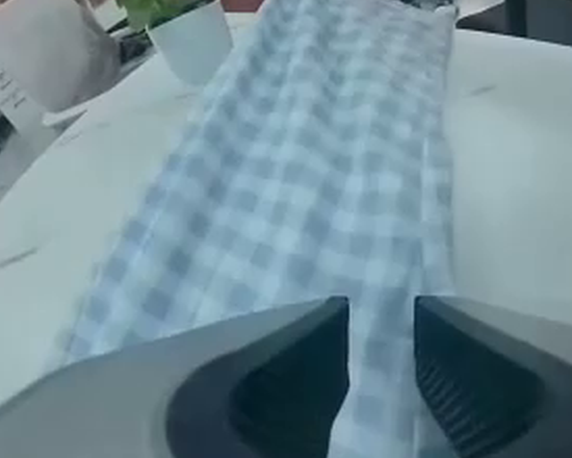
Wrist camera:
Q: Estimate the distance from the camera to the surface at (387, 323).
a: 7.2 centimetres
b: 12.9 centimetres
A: b
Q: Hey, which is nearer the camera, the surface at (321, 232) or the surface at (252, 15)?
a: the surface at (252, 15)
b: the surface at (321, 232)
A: b
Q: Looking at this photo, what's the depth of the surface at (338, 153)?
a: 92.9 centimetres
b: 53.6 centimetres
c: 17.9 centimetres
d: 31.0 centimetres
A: c
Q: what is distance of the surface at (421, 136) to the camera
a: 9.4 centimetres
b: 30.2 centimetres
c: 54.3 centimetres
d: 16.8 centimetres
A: d
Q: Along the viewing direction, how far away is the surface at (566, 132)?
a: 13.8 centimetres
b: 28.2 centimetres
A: a
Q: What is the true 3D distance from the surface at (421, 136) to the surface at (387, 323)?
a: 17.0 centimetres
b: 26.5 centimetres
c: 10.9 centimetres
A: c
